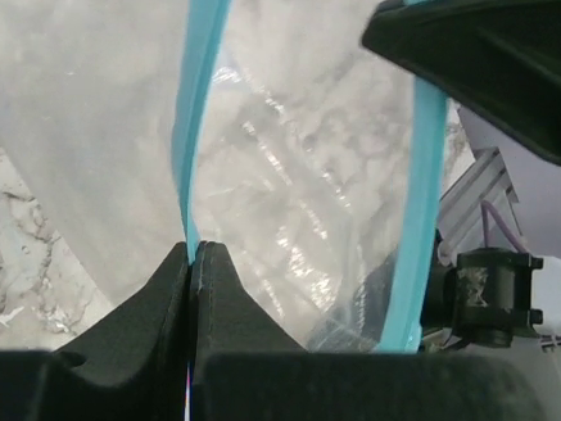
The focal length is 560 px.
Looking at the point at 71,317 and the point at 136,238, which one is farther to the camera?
the point at 136,238

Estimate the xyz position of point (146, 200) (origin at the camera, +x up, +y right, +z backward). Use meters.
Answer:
(0.007, -0.101, -0.411)

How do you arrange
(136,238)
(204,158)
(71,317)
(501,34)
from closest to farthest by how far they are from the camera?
(501,34), (71,317), (136,238), (204,158)

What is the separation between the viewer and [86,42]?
394 mm

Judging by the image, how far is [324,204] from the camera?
558 mm

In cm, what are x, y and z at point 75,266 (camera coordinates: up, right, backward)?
(-3.9, -14.2, -37.2)

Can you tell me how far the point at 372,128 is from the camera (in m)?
0.629

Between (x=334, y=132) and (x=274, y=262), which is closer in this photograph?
(x=274, y=262)

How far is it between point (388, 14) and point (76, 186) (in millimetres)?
263

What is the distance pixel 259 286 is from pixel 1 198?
9.09 inches

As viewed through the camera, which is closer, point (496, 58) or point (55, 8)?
point (496, 58)

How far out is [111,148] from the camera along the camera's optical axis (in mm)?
395

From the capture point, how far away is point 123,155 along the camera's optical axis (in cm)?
40.0

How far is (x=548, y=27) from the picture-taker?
0.178 m

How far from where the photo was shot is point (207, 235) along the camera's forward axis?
45.4 cm

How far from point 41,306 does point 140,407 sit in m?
0.343

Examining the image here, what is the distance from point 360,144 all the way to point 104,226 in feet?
1.034

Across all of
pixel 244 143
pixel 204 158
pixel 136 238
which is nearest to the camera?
pixel 136 238

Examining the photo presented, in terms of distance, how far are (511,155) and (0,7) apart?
69.5 cm

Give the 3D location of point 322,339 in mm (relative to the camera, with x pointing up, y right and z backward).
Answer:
(-122, 38, -540)

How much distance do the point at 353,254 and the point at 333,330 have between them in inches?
3.18

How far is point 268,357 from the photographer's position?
0.035m

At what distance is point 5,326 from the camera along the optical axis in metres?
0.336
